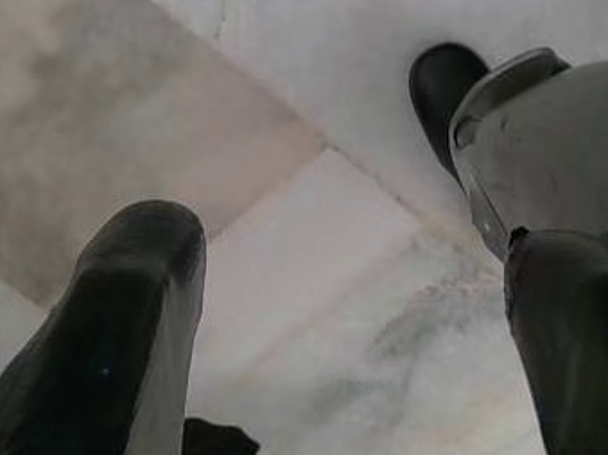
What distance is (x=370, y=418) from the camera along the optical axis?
72.8 cm

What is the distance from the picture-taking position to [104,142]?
65.7 cm

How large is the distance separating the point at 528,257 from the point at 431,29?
53.4 cm

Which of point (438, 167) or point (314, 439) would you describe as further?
point (314, 439)

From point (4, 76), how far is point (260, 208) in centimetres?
26.1

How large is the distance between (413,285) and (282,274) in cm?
12.0

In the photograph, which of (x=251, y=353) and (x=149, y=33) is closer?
(x=149, y=33)

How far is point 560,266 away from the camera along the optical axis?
91 millimetres

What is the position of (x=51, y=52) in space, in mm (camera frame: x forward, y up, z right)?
(635, 155, -225)

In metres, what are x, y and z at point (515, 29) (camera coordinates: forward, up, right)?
(0.596, 0.164, 0.175)

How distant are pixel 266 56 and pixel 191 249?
21.47 inches

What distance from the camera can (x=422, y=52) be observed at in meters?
0.607

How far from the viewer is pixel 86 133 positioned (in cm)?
65.6

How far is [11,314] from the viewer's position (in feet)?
2.377

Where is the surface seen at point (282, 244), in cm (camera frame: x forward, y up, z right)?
(67.5, -1.5, -2.0)

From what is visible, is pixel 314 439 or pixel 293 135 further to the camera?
pixel 314 439

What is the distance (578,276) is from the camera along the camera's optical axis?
0.282 ft

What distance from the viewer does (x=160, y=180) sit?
664 millimetres

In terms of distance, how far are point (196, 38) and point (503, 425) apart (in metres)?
0.462

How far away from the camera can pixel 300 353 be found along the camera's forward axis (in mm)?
711

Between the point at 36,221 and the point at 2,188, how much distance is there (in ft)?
0.143
